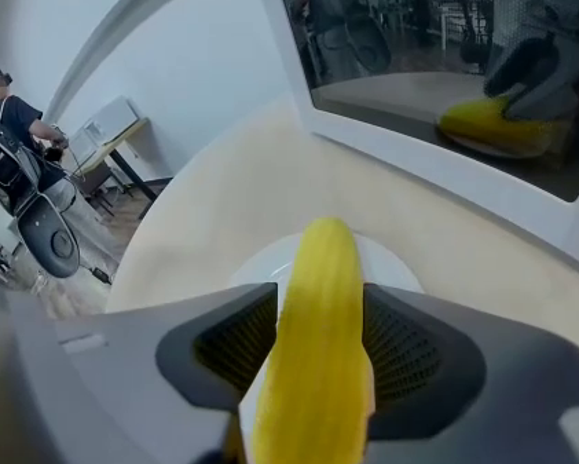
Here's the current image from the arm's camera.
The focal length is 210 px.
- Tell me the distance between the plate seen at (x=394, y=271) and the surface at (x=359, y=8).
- ~0.198 m
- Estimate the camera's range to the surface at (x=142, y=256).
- ~0.265 m
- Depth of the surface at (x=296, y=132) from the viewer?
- ~0.320 m
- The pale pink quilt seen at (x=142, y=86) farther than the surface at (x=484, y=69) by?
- This image doesn't seem to have a pale pink quilt in it.
